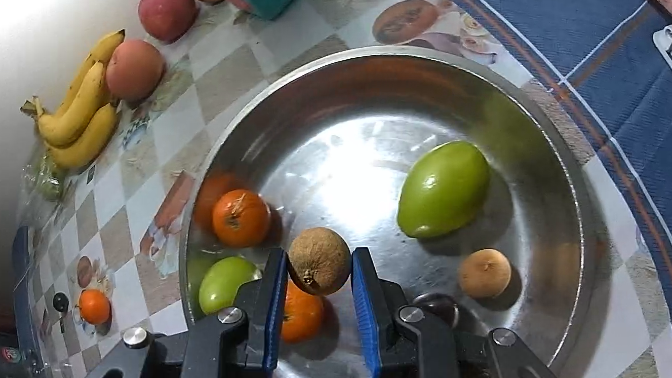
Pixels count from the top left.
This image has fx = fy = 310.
With y growing downward, would a filter keeping objects whose y is smaller than the y of the green mango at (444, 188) keep the rough brown fruit at (318, 253)?
Answer: no
If the robot grabbed the rough brown fruit at (318, 253) when it meant to grab the green mango, did it err to the right or left?
Answer: left
Switching this landscape shot to portrait by rotating it 90 degrees to the left, is the green mango above or below the rough brown fruit at (318, 253)?
Answer: above
Once the picture is rotated 180 degrees, which would have the larger top-origin y pixel value, the green mango or the rough brown fruit at (318, 253)?
Answer: the green mango
